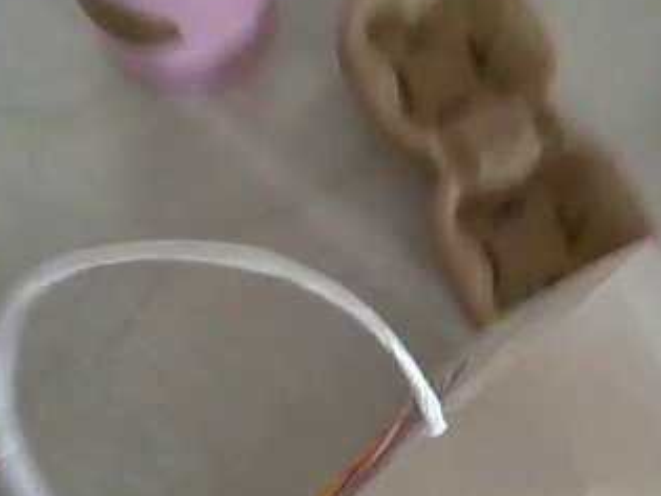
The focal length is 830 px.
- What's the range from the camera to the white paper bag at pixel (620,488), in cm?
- The white paper bag at pixel (620,488) sits about 19.8 cm away.
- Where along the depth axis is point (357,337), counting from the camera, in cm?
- It's about 46.2 cm away.
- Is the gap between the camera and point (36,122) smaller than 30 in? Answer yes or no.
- yes
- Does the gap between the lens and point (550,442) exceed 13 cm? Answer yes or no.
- yes
